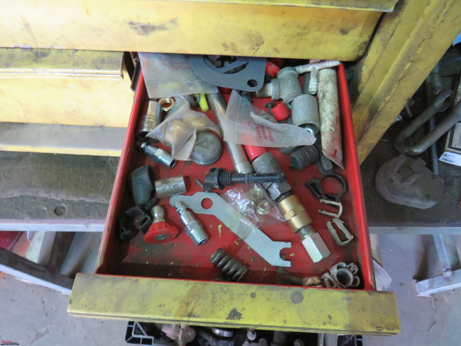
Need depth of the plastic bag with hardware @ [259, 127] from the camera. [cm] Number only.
42.7
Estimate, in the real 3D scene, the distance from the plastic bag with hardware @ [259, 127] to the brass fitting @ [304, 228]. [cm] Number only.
13.0
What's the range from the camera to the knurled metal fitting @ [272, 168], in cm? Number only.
39.3
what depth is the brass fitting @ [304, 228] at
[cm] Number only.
36.8
